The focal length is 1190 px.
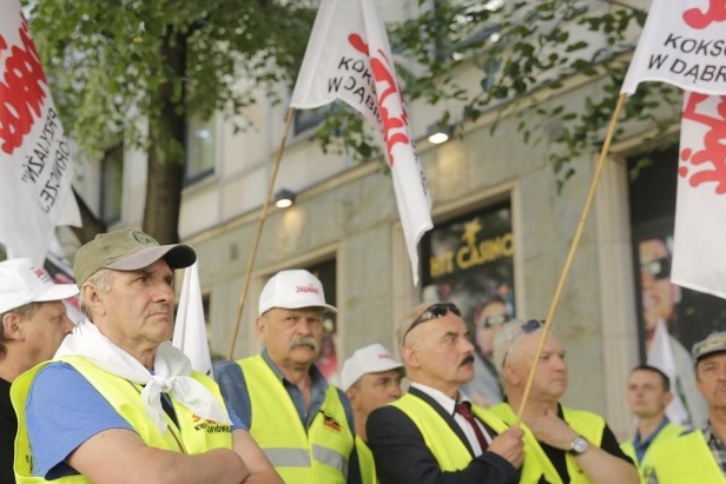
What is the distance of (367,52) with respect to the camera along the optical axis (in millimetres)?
5894

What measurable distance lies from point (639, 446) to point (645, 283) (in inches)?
140

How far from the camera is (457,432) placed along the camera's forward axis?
4.51 metres

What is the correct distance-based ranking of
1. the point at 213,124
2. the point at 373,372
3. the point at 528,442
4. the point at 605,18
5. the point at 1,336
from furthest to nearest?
the point at 213,124 > the point at 605,18 > the point at 373,372 > the point at 528,442 > the point at 1,336

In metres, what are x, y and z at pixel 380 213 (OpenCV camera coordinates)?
(0.20, -0.33, 13.74)

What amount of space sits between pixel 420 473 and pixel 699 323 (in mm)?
6686

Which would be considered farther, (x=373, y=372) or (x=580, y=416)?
(x=373, y=372)

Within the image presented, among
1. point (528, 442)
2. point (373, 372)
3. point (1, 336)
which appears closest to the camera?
point (1, 336)

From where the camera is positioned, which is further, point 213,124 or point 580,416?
point 213,124

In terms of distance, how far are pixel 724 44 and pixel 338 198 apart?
32.0 feet

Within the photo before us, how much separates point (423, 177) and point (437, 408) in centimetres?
122

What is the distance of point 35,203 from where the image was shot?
18.1 feet

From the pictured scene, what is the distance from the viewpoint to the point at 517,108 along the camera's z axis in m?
11.9

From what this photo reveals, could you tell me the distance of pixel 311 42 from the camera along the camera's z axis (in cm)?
577

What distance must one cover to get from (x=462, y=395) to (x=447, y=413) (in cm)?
19

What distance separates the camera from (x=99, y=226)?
9.40m

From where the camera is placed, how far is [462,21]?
12.4 metres

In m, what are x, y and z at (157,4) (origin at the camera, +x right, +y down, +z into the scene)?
(-1.46, -1.69, 8.40)

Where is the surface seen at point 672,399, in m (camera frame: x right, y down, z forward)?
(2.07, 1.06, 7.98)

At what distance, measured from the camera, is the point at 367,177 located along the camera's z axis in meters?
14.0

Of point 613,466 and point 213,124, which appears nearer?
point 613,466

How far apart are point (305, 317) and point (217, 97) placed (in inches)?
264

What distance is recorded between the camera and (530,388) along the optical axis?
4.85m
